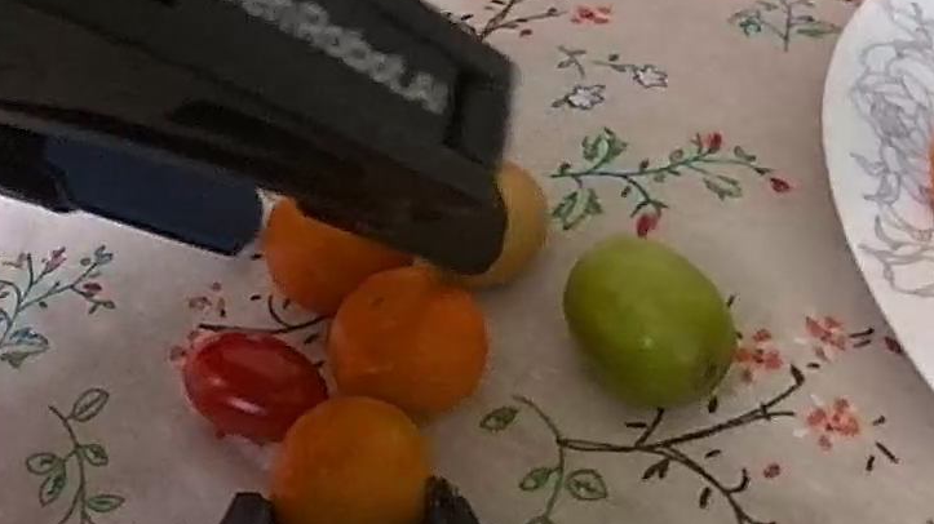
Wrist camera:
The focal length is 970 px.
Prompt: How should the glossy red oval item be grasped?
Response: It should be held with light, even pressure so that it is neither crushed nor allowed to slip.

Prompt: The green fruit near (647, 316) width? A rough figure will do.
Response: 3 centimetres

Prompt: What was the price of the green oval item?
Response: The photo cannot show its price.

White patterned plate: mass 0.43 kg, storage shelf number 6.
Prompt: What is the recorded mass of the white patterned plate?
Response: The recorded mass of the plate is 0.43 kg.

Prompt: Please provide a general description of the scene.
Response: Several rounded, fruit-like items in orange, red, green and pale yellow rest on a light cloth with a floral pattern. A dark robotic device extends over them from the upper left, and part of a white patterned plate is visible at the right edge.

